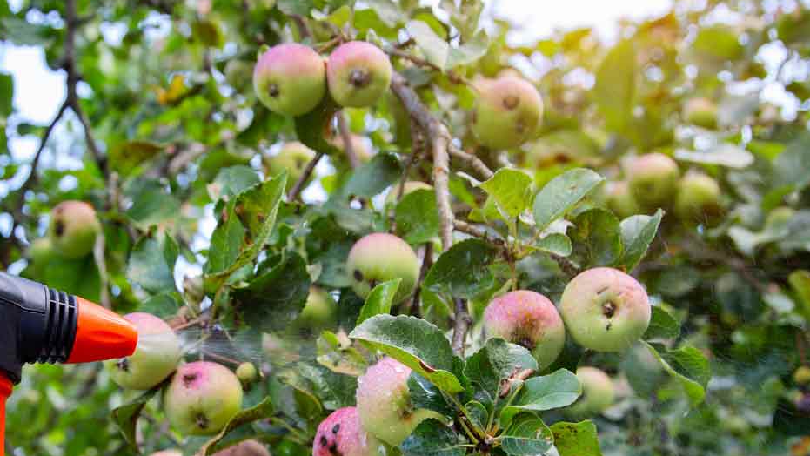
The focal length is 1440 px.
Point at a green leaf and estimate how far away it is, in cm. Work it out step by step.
Location: (412, 345)
Opposite edges: (364, 321), (462, 387)
Apparent size = sqrt((462 - 364)^2 + (387 - 321)^2) = 118 px
Actual size ≈ 5.6 cm
Distance from the camera = focal length * actual size / apparent size = 1440 * 5.6 / 118 = 68.3 cm
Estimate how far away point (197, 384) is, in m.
0.878
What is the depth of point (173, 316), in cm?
90.7
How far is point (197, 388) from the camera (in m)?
0.877
